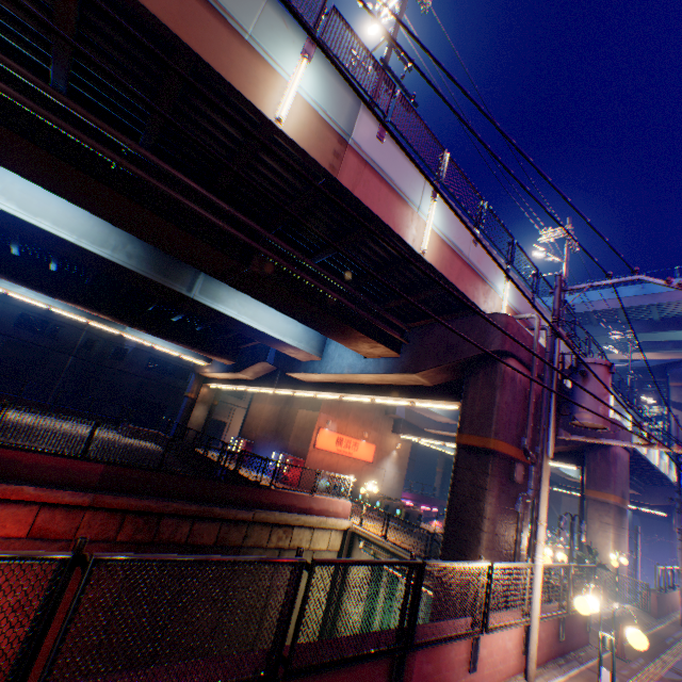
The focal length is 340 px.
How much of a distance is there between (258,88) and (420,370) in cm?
999

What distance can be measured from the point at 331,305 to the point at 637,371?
5361 centimetres

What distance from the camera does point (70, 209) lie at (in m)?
11.8

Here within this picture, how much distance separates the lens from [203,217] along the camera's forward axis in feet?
29.7

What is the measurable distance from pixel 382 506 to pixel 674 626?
47.7 ft

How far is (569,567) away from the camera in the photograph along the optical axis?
921 cm

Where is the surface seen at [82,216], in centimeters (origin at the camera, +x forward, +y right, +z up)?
(1202, -911, 438)

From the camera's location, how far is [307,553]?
16.4m

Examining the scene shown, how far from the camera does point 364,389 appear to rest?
56.0ft

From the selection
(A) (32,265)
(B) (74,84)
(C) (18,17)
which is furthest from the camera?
(A) (32,265)

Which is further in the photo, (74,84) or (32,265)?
(32,265)

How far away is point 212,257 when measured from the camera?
33.0ft

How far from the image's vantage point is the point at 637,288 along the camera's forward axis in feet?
115

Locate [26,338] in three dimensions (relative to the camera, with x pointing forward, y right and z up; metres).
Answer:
(34.66, -32.00, 0.27)

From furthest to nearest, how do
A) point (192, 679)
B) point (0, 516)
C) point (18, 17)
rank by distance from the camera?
point (0, 516)
point (18, 17)
point (192, 679)

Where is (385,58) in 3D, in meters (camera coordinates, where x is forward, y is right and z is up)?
(10.39, 1.35, 8.62)

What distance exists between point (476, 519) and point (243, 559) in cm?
894

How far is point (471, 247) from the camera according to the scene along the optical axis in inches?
462

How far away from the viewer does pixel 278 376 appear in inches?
945

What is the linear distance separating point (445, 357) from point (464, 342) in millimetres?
837

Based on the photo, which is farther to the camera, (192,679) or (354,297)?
(354,297)

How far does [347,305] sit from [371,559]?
338 inches

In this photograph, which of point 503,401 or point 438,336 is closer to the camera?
point 503,401
